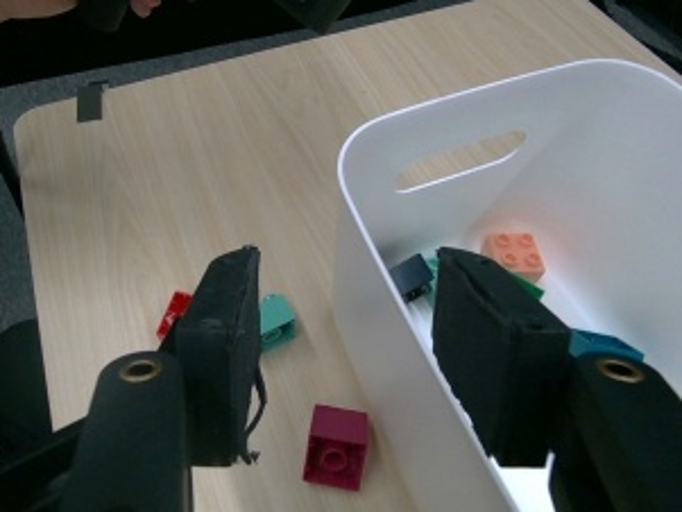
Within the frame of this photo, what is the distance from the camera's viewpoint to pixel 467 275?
0.090 m

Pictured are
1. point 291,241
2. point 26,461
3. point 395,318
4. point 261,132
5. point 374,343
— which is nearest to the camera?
point 26,461

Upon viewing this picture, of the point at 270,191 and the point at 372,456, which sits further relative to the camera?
the point at 270,191

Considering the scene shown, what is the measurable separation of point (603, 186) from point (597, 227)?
28 mm

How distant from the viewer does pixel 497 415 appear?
0.253 feet

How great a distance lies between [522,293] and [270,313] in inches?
8.88

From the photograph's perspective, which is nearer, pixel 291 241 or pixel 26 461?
pixel 26 461

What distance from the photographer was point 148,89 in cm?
43.5

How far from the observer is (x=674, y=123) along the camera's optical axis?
25.3 cm

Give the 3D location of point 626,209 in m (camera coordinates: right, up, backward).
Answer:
(0.162, 0.027, -0.292)

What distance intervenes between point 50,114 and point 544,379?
1.514 feet

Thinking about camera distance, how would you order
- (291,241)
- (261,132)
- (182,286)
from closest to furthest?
(182,286)
(291,241)
(261,132)

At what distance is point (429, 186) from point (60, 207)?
276 mm

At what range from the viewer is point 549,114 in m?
0.274

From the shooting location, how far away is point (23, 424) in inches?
13.22

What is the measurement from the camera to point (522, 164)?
30.7 centimetres

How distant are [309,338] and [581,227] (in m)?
0.187

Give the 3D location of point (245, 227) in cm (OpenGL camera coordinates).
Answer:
(-7.1, 2.1, -36.3)

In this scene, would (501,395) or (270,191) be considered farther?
(270,191)

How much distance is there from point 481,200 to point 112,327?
0.255 m

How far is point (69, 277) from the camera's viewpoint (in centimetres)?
33.1

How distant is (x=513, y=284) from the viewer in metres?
0.086

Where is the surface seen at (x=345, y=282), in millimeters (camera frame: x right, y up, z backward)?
(2, -13, -249)
